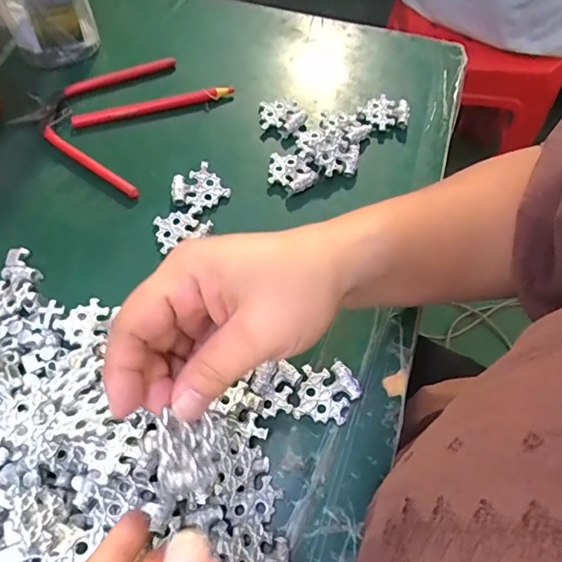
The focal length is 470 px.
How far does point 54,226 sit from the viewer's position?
0.37 meters

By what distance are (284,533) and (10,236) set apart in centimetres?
29.0

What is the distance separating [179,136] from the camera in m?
0.40

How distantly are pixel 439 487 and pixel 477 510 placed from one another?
0.064 ft

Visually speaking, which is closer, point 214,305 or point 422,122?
point 214,305

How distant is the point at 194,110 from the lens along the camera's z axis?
0.41 meters

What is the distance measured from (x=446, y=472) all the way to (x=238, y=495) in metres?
0.13

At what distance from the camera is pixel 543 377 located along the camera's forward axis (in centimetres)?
19.3

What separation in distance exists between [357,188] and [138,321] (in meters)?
0.24

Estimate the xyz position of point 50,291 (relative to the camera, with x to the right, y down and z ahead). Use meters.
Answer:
(-0.164, 0.008, 0.336)

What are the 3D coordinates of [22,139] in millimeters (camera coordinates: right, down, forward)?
(-216, -118, 396)

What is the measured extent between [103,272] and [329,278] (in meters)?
0.20

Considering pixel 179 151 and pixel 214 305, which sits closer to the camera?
pixel 214 305

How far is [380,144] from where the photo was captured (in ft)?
1.32

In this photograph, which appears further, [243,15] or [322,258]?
[243,15]

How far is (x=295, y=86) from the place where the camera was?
42.5 centimetres

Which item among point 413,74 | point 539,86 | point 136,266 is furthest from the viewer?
point 539,86

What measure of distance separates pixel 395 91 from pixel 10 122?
335mm

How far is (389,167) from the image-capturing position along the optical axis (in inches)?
15.58

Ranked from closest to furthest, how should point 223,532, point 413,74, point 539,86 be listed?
1. point 223,532
2. point 413,74
3. point 539,86

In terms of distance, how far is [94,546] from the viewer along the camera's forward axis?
0.769 ft

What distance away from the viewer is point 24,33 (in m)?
0.42

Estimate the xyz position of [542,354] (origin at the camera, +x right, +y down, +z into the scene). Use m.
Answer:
(0.114, 0.032, 0.205)
